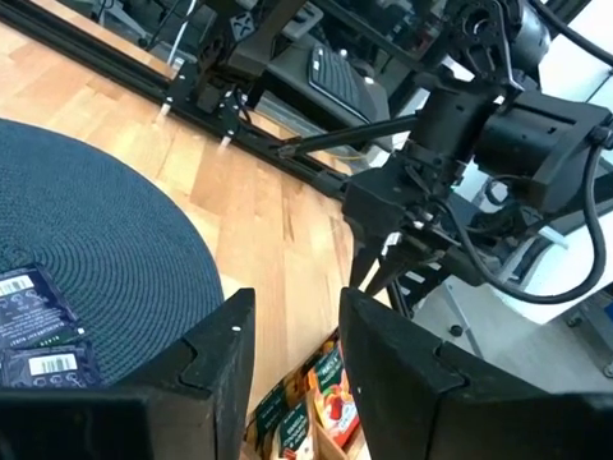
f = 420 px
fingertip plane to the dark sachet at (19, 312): 7.0 in
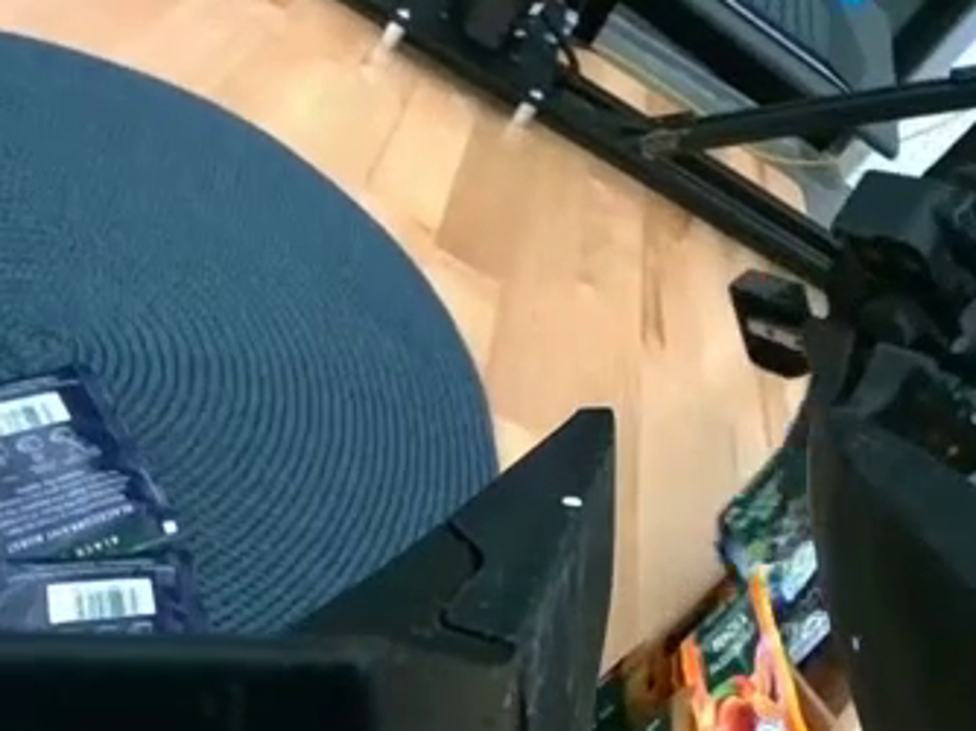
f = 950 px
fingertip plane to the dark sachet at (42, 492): 6.9 in
